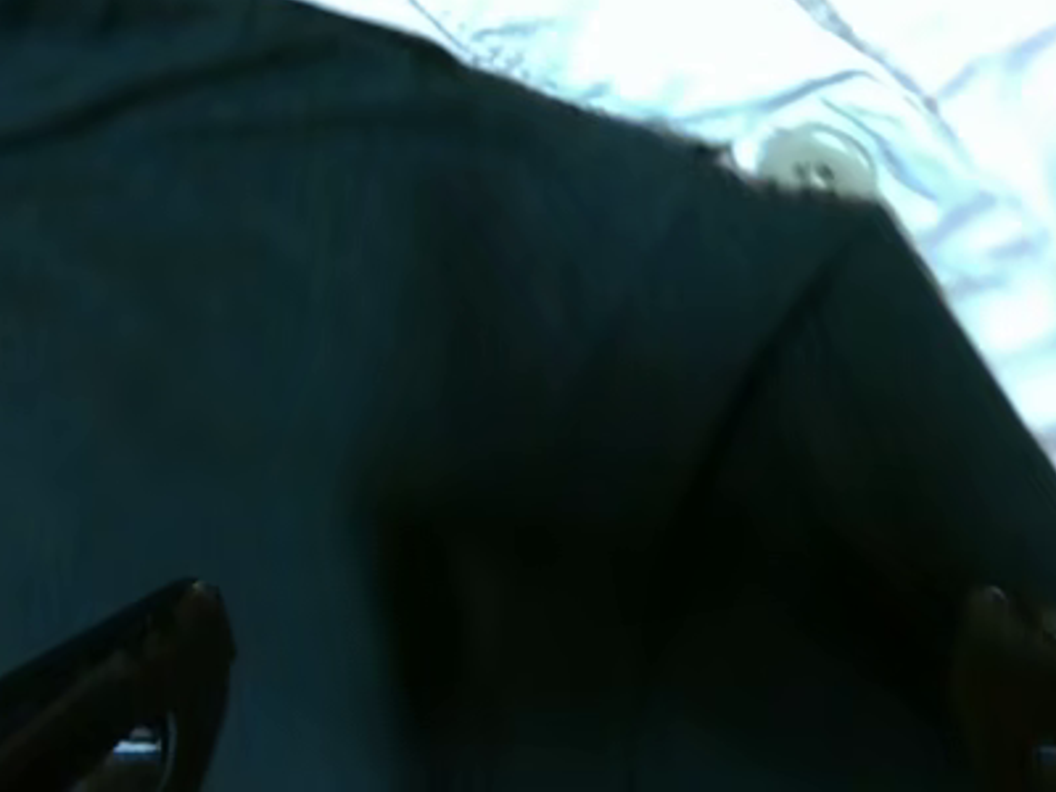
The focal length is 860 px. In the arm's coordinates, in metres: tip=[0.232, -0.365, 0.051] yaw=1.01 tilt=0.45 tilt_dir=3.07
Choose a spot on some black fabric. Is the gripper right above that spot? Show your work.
Black fabric: pixel (249, 312)
Where the gripper would land: (641, 542)
Gap right in the picture: about -0.060 m
Gap up in the picture: about 0.034 m
Picture right, in the arm's axes = (cos(yaw), sin(yaw)) = (cos(1.01), sin(1.01)) = (0.532, 0.847)
Picture up, in the arm's axes = (-sin(yaw), cos(yaw)) = (-0.847, 0.532)
Move = gap right * picture right + gap up * picture up = -0.060 * (0.532, 0.847) + 0.034 * (-0.847, 0.532) = (-0.061, -0.033) m
New position = tip + move = (0.232, -0.365) + (-0.061, -0.033) = (0.171, -0.398) m
Distance to move = sqrt((-0.061)^2 + (-0.033)^2) = 0.069 m
Lined up (within 0.02 m)? 0.069 >= 0.02, so no
